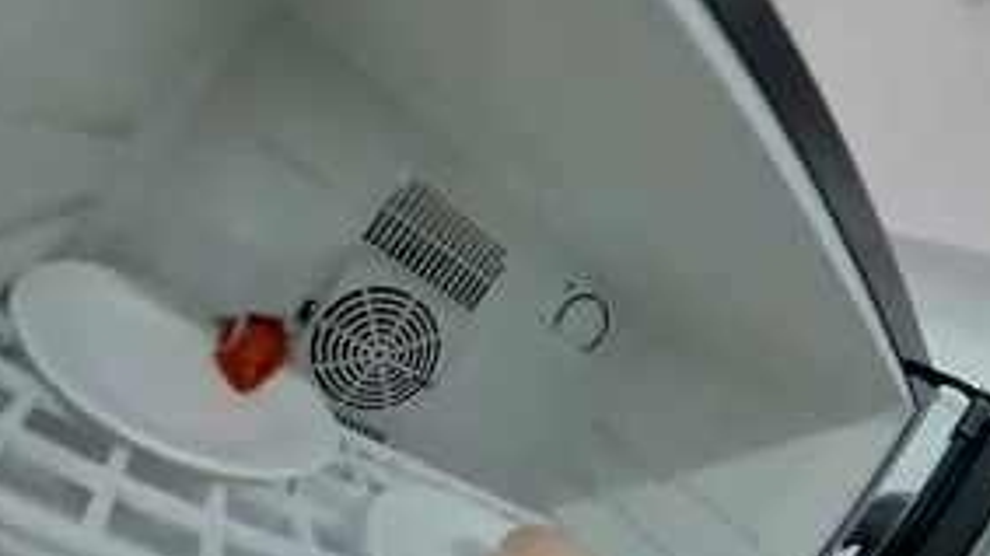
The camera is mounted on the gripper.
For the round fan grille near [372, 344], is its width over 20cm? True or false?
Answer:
false
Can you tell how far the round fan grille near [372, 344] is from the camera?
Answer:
about 30.6cm
